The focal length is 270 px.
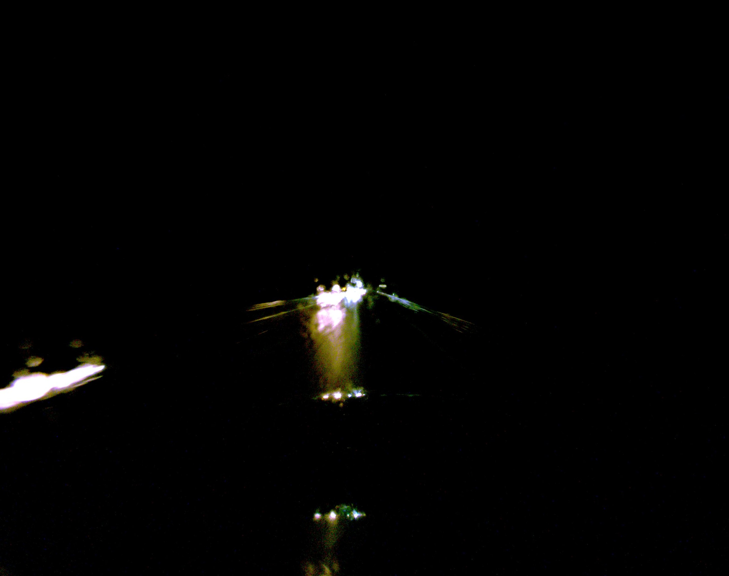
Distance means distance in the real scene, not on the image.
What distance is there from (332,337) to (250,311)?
3.16 meters

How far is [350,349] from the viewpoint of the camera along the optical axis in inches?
277

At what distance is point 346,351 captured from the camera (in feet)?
22.0

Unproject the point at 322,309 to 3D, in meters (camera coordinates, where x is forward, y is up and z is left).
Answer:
(24.03, -1.98, 4.12)

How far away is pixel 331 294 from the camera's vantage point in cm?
2422

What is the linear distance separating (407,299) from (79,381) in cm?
2869

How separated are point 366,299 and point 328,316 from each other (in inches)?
2161

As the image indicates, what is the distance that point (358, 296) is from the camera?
5321 centimetres

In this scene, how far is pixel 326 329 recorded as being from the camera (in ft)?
33.8

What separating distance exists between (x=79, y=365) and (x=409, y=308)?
16.2 meters

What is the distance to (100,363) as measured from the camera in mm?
2789

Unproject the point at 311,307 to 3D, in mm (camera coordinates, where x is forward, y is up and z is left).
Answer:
(22860, -1773, 4891)

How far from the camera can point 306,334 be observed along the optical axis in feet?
30.4

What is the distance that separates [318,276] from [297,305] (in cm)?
1240

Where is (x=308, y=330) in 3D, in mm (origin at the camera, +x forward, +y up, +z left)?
(10197, -1610, 2281)

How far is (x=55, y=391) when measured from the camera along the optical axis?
8.16ft

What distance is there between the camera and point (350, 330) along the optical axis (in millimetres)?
10186
